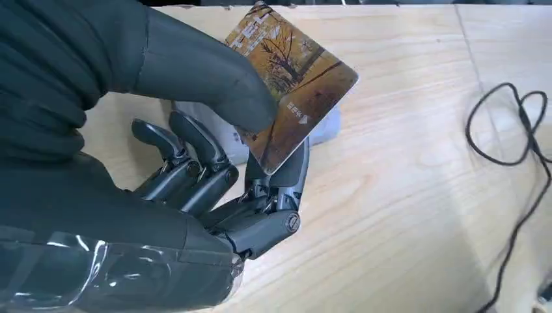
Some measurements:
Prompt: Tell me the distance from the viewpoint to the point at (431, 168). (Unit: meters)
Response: 0.307m

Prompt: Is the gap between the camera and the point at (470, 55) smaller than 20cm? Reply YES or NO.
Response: NO

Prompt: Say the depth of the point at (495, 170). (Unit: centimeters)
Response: 37.0cm

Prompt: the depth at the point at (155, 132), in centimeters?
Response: 15.2cm

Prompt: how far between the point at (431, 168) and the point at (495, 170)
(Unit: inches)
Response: 5.4in

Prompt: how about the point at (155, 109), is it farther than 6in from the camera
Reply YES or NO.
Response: YES

